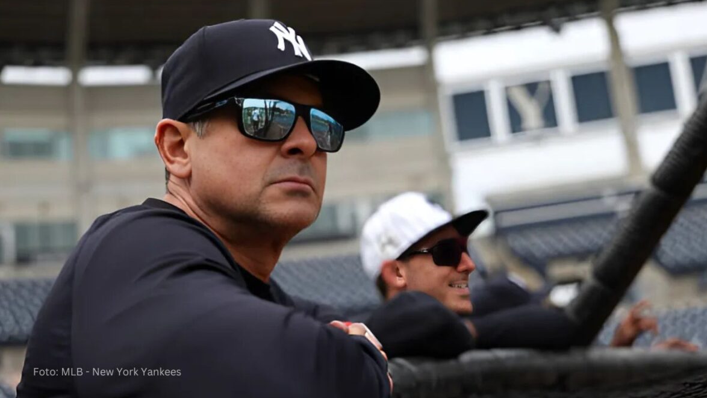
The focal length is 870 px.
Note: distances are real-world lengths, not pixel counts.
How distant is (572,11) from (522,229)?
401 centimetres

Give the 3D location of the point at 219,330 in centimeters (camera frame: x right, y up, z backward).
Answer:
(-14, -14, -92)

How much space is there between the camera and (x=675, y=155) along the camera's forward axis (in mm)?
2311

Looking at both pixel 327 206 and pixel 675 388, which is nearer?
pixel 675 388

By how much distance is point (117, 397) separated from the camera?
96 centimetres

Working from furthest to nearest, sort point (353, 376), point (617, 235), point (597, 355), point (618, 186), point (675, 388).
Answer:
point (618, 186)
point (597, 355)
point (617, 235)
point (675, 388)
point (353, 376)

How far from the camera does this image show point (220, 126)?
120cm

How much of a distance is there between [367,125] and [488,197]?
264cm

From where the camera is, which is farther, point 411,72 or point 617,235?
point 411,72

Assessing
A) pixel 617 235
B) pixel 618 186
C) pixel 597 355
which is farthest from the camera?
pixel 618 186

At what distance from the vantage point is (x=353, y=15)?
1584 centimetres

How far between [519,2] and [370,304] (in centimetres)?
622

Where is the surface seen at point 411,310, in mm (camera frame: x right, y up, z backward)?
(147, -286, -2213)

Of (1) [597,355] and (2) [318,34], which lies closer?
(1) [597,355]

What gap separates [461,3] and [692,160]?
45.4 ft

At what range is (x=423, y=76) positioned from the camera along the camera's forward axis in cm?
1608

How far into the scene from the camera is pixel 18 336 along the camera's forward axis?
473 inches

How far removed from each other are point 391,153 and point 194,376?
592 inches

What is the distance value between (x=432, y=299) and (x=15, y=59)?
14601mm

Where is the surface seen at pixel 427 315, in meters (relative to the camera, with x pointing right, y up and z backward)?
(0.19, -0.29, -2.18)

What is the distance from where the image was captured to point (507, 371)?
287 centimetres

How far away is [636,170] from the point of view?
14.7 m

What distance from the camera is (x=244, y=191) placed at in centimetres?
119
